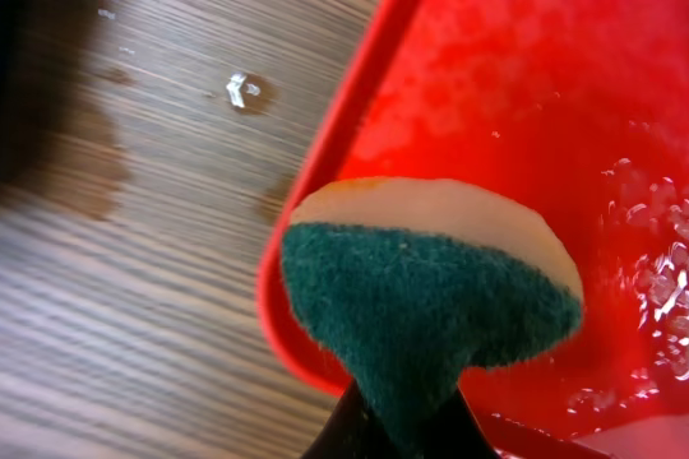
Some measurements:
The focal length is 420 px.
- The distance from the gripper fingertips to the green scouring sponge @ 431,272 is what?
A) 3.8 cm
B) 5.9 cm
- A
